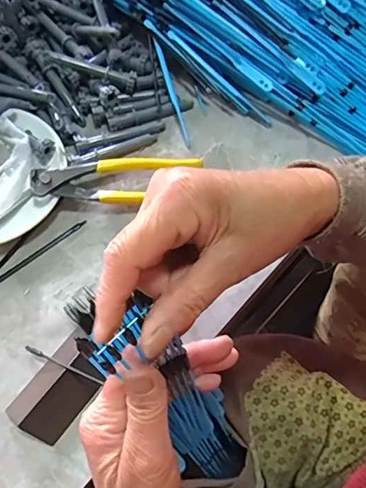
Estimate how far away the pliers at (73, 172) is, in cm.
45.1
